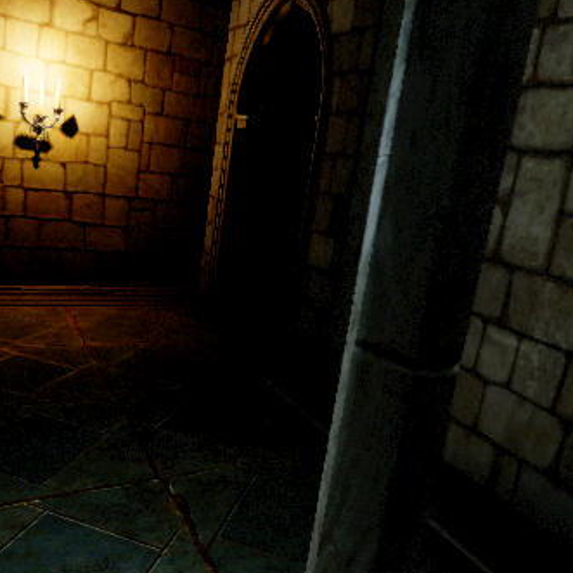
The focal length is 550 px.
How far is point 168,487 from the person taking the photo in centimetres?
349

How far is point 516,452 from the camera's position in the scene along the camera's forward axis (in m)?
3.36

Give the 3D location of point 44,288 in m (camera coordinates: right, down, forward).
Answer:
(-2.89, 0.02, 6.74)

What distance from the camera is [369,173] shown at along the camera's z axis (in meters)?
4.31

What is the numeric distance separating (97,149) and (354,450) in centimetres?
675

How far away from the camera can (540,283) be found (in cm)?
325

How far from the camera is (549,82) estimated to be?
10.5ft

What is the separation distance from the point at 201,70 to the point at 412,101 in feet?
23.3

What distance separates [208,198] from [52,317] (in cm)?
253

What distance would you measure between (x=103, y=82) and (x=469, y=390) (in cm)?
540

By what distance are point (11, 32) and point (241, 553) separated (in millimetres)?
5782

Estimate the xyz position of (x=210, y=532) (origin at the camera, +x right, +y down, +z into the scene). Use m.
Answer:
(-0.42, 1.37, 3.13)

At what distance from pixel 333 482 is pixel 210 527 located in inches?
110

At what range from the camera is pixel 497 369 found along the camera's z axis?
349 cm

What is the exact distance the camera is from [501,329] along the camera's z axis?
11.4 feet

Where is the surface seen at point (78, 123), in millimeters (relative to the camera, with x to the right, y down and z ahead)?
(-2415, -1905, 6532)

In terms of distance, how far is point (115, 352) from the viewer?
18.2 ft

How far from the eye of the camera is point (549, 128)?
3.21 m
